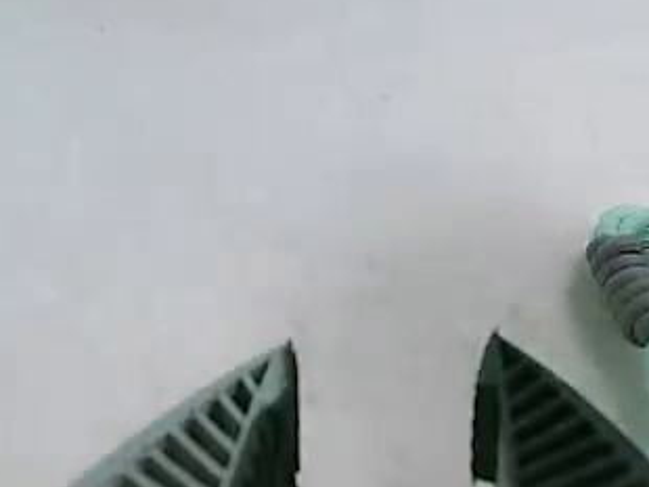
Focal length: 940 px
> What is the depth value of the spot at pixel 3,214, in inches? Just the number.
12.5
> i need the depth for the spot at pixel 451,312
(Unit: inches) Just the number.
11.6
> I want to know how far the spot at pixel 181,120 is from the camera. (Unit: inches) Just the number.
13.5
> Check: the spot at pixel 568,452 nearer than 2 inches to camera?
No.
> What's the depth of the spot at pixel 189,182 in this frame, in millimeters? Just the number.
327
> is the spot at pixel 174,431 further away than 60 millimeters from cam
Yes.
